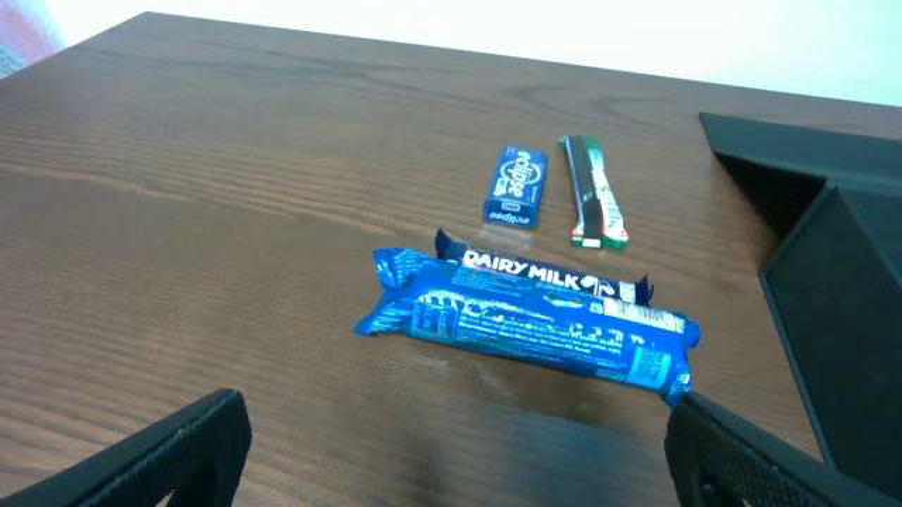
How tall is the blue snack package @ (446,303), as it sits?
4.3 cm

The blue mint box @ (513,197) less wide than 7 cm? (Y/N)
Y

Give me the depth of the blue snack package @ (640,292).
27.8 cm

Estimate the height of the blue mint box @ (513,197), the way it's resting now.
2.7 cm

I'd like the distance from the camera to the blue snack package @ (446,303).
24.7 cm

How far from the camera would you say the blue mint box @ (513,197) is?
33.8 cm

